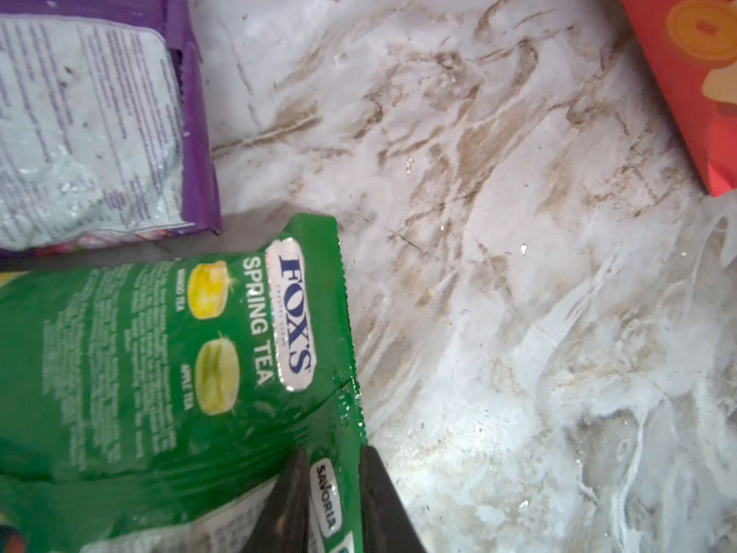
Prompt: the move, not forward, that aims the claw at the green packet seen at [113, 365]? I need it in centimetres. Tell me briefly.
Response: Slide 5.7cm to the left and 3.5cm up.

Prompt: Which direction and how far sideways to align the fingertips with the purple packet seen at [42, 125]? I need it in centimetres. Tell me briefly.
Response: Estimate: 7.9cm to the left.

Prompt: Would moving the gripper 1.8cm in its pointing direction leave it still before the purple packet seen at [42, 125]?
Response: Yes

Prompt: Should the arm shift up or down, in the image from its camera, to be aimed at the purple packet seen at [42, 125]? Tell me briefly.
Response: Looks like up.

